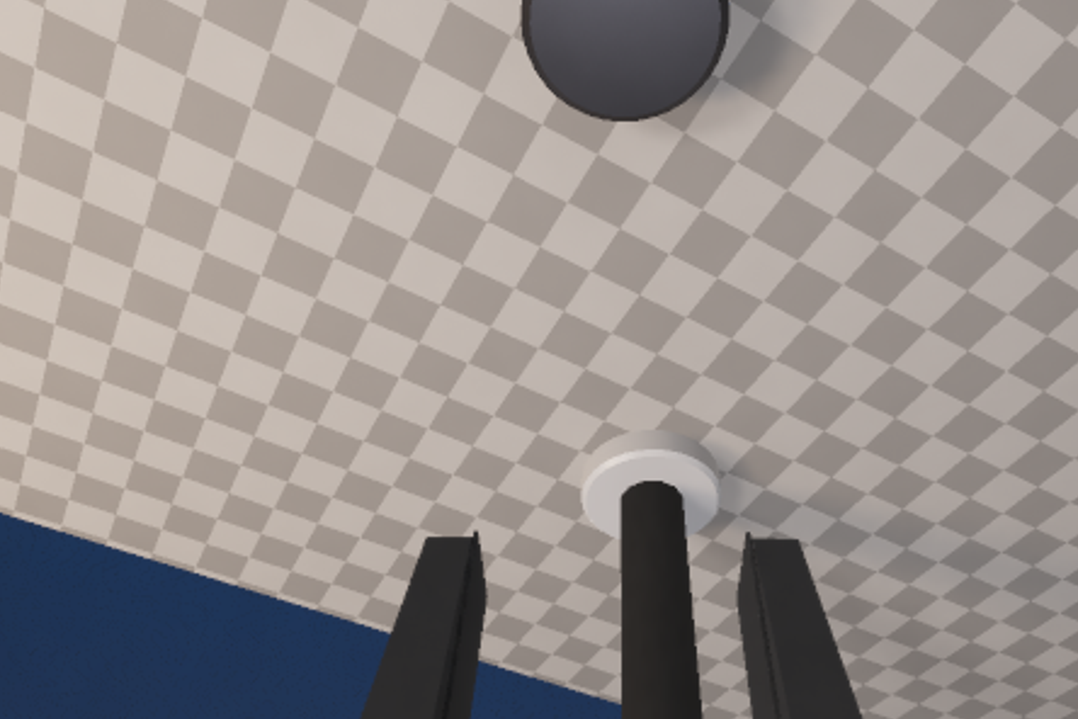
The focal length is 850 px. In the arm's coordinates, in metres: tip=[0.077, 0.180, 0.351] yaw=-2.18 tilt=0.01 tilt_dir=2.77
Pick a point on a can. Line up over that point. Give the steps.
Can: pixel (625, 8)
Spot straight below the gripper: (611, 1)
Gap right in the picture ≈ 0.005 m
Gap up in the picture ≈ -0.002 m
Picture right, in the arm's axes = (cos(yaw), sin(yaw)) = (cos(-2.18), sin(-2.18)) = (-0.572, -0.820)
Picture up, in the arm's axes = (-sin(yaw), cos(yaw)) = (0.820, -0.572)
Move = gap right × picture right + gap up × picture up = 0.005 × (-0.572, -0.820) + (-0.002) × (0.820, -0.572) = (-0.004, -0.003) m
New position = tip + move = (0.077, 0.180) + (-0.004, -0.003) = (0.073, 0.177) m
Distance to move = √((-0.004)² + (-0.003)²) = 0.005 m
Lined up to begin with (within 0.02 m)? 0.005 < 0.02, so yes
